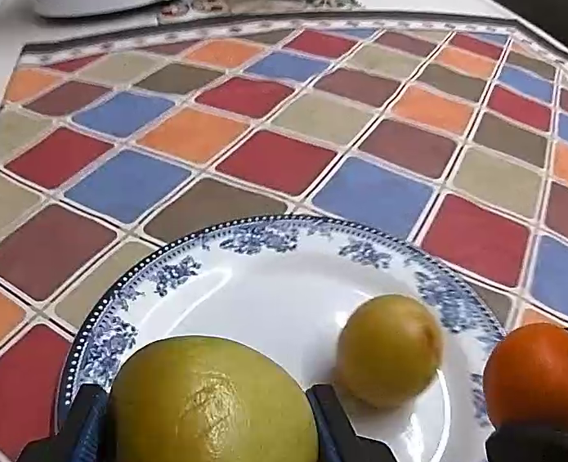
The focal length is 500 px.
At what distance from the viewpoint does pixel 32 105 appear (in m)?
0.426

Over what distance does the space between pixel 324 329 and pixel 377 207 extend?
0.110m

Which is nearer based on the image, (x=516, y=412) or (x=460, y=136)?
(x=516, y=412)

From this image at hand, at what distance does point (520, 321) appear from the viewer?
265 millimetres

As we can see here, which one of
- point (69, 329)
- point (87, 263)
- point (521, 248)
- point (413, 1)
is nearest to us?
point (69, 329)

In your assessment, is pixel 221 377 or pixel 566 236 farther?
pixel 566 236

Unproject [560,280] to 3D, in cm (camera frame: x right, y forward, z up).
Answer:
(18.1, 29.1, -2.8)

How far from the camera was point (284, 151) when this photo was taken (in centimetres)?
37.3

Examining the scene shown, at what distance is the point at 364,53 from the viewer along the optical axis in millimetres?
525

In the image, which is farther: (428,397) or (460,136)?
(460,136)

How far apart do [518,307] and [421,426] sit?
106 mm

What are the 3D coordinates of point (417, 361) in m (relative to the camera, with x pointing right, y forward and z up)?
(0.056, 0.197, -0.052)

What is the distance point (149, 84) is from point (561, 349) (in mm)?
422

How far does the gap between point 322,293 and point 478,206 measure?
14.6cm

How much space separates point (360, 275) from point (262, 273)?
5.4 cm

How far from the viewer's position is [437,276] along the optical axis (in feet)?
0.885

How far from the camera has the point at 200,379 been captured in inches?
3.33

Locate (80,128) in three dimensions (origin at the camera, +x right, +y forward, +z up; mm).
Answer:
(-168, 393, 89)

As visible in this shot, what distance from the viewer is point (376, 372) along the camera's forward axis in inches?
7.84

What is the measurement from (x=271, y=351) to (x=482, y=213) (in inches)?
7.36

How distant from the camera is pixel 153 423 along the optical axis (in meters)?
0.079

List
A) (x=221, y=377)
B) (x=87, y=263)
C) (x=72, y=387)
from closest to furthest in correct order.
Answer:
(x=221, y=377) → (x=72, y=387) → (x=87, y=263)

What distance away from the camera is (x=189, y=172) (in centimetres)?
34.9
